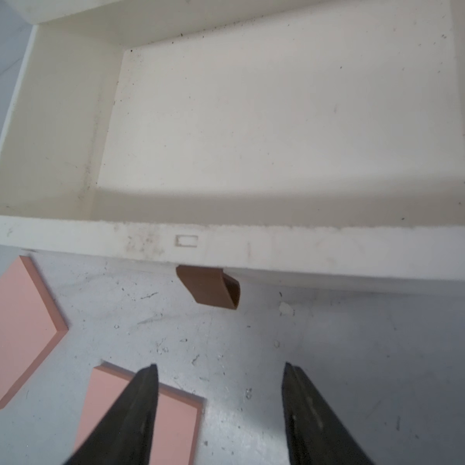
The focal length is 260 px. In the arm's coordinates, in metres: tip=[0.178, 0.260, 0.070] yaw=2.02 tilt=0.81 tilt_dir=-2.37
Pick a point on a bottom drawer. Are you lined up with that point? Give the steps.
Bottom drawer: pixel (260, 238)
Spot straight below the gripper: (252, 359)
Error right in the image ≈ 0.019 m
Error up in the image ≈ 0.045 m
Image right, in the arm's axes = (cos(yaw), sin(yaw)) = (cos(2.02), sin(2.02)) = (-0.434, 0.901)
Image up, in the arm's axes = (-sin(yaw), cos(yaw)) = (-0.901, -0.434)
Move = error right * image right + error up * image up = 0.019 * (-0.434, 0.901) + 0.045 * (-0.901, -0.434) = (-0.049, -0.002) m
Goal = tip + move = (0.178, 0.260) + (-0.049, -0.002) = (0.129, 0.258) m
Length of the move = sqrt((-0.049)^2 + (-0.002)^2) = 0.049 m
Lined up (within 0.02 m)? 0.049 >= 0.02, so no
